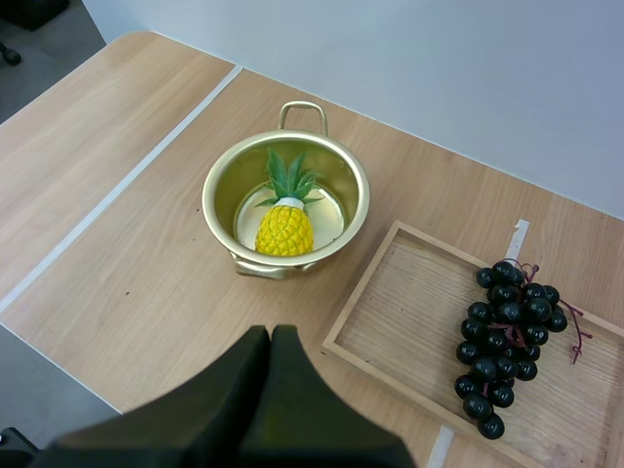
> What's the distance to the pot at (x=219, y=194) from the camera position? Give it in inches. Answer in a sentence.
The range from the camera to the pot at (x=219, y=194) is 15.8 in.
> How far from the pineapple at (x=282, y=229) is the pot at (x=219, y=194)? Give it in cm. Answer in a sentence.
The straight-line distance between the pot at (x=219, y=194) and the pineapple at (x=282, y=229) is 8.0 cm.
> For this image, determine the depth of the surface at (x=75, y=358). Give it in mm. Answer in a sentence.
In camera coordinates, the surface at (x=75, y=358) has a depth of 378 mm.
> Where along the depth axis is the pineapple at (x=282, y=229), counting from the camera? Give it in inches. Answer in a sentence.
The z-distance from the camera to the pineapple at (x=282, y=229) is 15.0 in.
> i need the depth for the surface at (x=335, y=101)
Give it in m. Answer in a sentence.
The camera is separated from the surface at (x=335, y=101) by 0.547 m.
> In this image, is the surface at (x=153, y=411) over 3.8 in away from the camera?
Nope.
